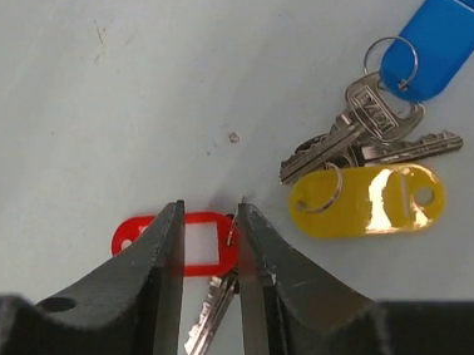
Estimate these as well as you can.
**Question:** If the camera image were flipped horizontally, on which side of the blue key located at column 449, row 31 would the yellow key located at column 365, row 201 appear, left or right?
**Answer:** right

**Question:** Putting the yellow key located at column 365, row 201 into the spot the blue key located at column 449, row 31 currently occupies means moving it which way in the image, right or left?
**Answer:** right

